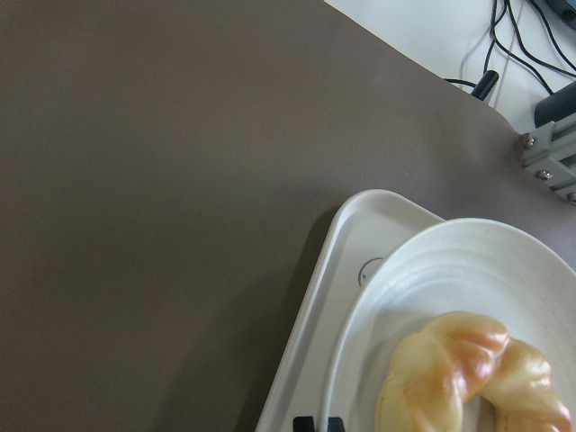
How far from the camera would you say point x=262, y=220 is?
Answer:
23.9 cm
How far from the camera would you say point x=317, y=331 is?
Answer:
23.1 cm
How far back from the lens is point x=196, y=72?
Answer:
24.8 cm
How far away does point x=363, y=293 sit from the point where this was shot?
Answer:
19.5 cm
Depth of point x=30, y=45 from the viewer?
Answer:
21.9 cm
